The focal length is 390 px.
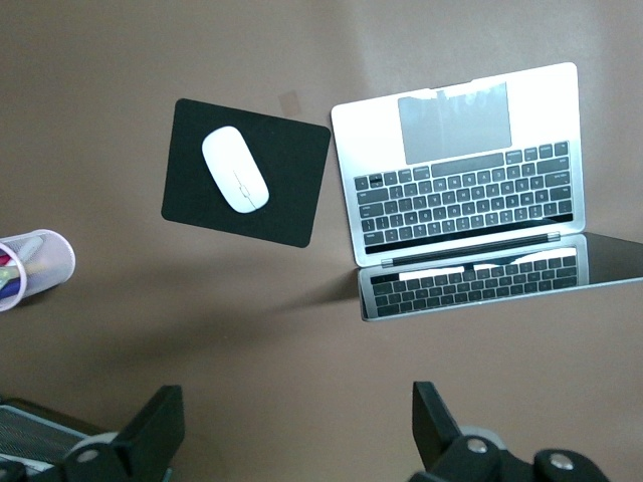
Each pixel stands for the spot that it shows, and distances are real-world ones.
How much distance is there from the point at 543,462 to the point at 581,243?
1.447 ft

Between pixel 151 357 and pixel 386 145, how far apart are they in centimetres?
44.8

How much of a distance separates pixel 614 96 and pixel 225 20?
0.49 meters

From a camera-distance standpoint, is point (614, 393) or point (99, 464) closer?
point (99, 464)

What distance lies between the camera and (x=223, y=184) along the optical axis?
0.49 m

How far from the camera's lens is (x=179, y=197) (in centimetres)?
52.1

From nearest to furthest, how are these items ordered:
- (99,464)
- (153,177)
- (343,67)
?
(99,464) → (343,67) → (153,177)

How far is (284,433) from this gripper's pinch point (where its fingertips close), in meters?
0.47

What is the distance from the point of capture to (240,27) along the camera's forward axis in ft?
1.57

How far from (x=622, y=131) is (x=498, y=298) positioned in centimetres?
32.9

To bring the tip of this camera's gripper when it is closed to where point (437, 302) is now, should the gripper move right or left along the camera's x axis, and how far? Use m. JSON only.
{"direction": "right", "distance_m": 0.112}

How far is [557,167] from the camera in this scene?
0.49 metres

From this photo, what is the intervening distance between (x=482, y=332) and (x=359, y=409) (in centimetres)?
20.8

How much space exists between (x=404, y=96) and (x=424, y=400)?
42.9 cm

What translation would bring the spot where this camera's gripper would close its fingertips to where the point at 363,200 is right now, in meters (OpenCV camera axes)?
(0.060, -0.121, 0.343)

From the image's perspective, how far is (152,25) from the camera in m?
0.48

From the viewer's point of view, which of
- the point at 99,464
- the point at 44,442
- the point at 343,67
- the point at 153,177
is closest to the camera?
the point at 99,464

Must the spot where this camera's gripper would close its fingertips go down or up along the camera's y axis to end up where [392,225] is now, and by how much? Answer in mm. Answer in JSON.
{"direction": "up", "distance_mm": 88}

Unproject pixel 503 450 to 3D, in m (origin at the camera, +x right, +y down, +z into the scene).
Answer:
(0.048, 0.055, 0.104)

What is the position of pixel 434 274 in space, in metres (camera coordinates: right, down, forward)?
(0.123, 0.033, 0.437)

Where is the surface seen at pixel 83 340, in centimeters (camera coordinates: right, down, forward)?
(-35.3, 14.0, 56.6)

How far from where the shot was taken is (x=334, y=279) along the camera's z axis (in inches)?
21.02

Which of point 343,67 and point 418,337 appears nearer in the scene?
point 343,67

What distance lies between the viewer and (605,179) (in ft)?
1.62

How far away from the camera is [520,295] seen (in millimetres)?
332

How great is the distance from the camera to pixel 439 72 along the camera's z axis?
480mm

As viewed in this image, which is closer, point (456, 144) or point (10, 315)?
point (456, 144)
